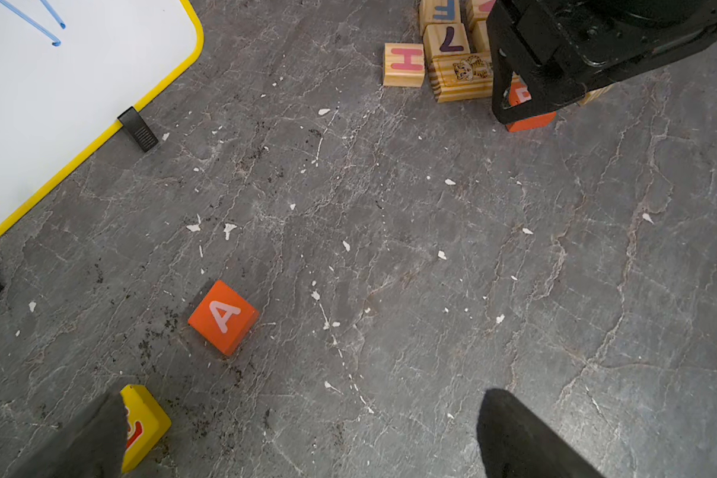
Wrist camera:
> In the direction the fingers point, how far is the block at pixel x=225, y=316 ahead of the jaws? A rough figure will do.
0.12 meters ahead.
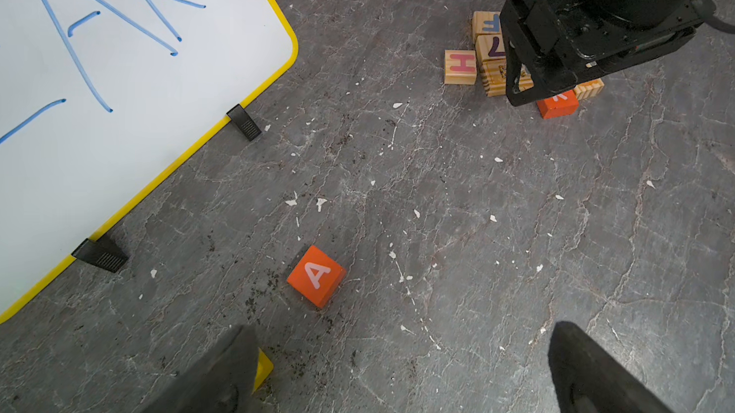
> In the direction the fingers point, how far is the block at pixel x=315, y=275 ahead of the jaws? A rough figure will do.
0.12 meters ahead.
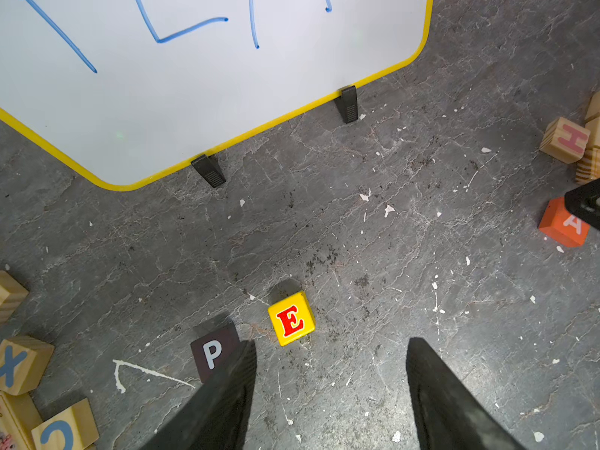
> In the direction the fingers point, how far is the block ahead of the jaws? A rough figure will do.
0.12 meters ahead.
